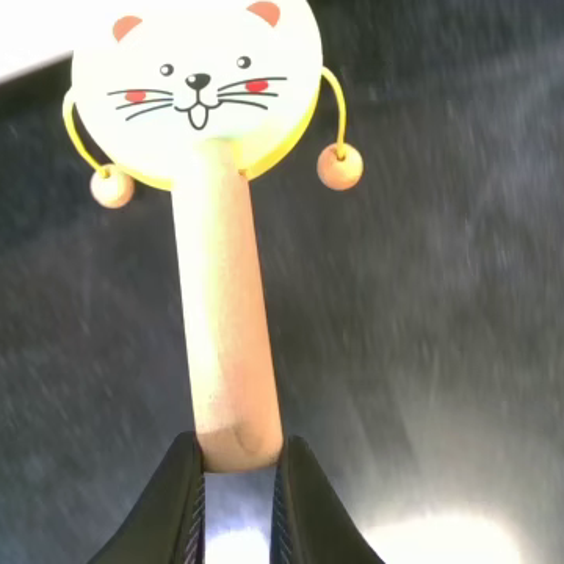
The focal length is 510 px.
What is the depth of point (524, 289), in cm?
24.4
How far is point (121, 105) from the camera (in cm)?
8.7
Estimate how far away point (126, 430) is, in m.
0.25
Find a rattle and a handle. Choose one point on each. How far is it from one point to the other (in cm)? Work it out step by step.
Rattle: at (199, 71), depth ≈ 8.7 cm
Handle: at (234, 392), depth ≈ 8.1 cm
Offset in the image plane ≈ 5.4 cm
Depth offset = 8.7 - 8.1 = 0.6 cm
Distance = sqrt(offset in the image plane^2 + depth offset^2) = sqrt(5.4^2 + 0.6^2) = 5.4 cm
